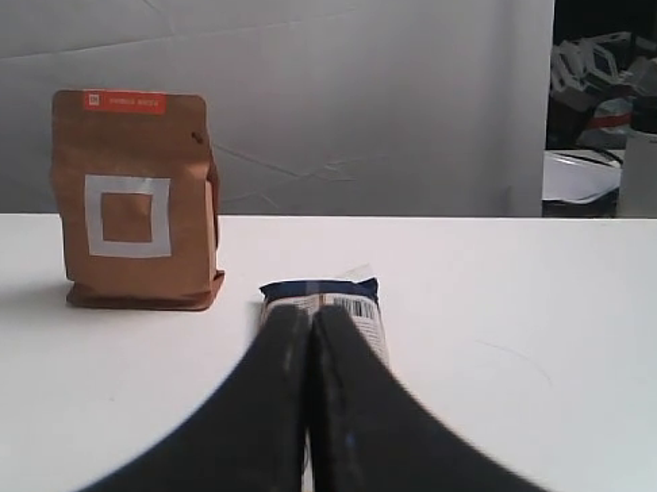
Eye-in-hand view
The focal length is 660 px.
Camera distance of the brown pouch at (133, 195) in cm? 53.7
Estimate the distance from the camera to the surface at (372, 394). [cm] 8.7
Estimate how far from the lens the surface at (288, 391) is. [cm] 8.7
